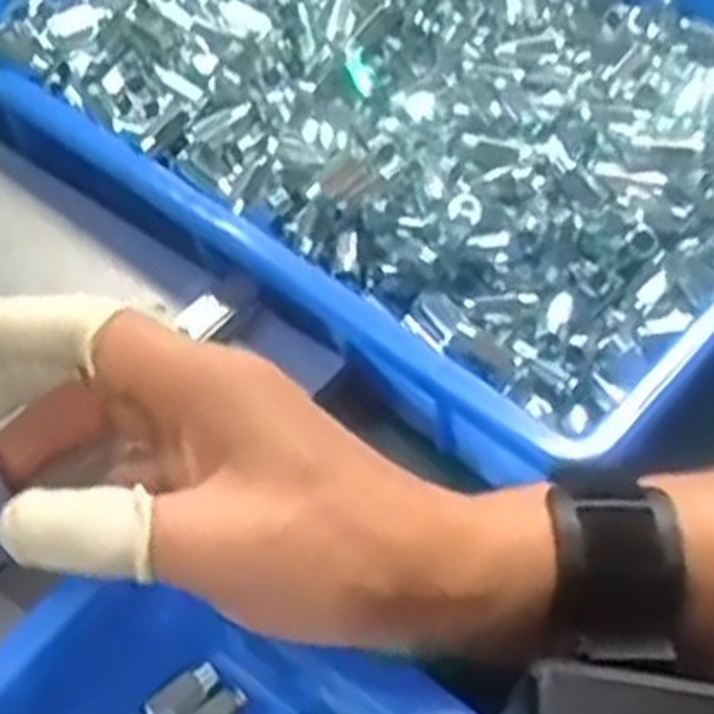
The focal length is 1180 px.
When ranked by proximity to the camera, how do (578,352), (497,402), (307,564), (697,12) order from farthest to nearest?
(697,12)
(578,352)
(497,402)
(307,564)

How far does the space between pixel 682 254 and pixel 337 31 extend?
0.166 m

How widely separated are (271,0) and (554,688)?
12.11 inches

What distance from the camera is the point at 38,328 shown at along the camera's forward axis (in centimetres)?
32.1

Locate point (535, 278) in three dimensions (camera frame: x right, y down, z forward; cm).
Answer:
(6.6, -2.9, 43.8)

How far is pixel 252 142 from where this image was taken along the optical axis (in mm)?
461

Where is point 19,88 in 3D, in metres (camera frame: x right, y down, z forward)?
(-0.138, -0.109, 0.485)

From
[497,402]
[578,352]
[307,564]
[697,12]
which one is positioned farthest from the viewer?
[697,12]

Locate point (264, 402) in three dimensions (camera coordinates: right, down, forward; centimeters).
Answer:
(-2.5, 1.2, 31.8)

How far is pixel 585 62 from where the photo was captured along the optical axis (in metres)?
0.501

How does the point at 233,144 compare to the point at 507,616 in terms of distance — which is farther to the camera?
the point at 233,144

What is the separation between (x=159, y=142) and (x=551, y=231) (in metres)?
0.155

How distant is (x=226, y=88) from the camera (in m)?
0.473

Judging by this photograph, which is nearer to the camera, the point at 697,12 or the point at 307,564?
the point at 307,564

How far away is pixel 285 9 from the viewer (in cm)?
48.3

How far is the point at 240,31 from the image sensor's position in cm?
48.2

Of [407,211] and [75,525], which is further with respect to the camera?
[407,211]

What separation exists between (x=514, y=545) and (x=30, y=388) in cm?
14.8

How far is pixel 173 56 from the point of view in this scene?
0.483 metres

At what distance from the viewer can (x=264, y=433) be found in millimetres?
313

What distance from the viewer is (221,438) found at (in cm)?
31.2

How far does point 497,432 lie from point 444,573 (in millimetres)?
74

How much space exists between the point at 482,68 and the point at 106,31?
160mm
